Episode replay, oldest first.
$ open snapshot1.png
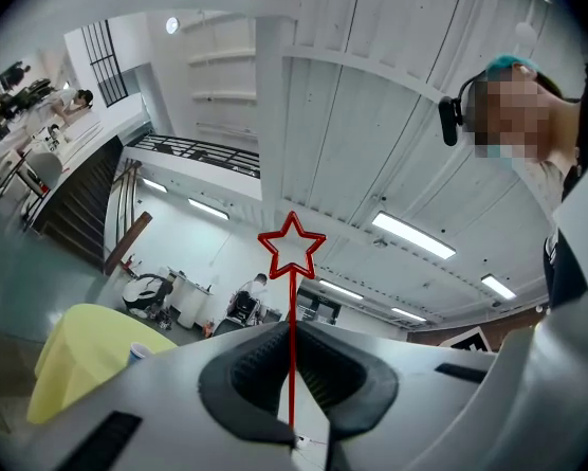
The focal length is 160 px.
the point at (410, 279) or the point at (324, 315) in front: The point at (410, 279).
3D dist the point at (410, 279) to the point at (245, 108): 696 cm.
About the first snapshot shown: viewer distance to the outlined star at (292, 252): 345 cm.
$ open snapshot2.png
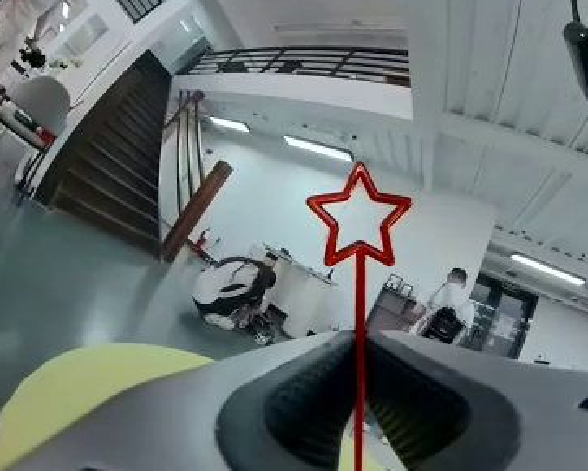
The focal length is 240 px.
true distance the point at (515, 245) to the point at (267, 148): 446 cm.
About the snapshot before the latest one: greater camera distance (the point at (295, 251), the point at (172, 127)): The point at (172, 127).
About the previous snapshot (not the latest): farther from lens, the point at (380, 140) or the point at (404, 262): The point at (404, 262).
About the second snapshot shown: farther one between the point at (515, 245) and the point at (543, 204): The point at (515, 245).
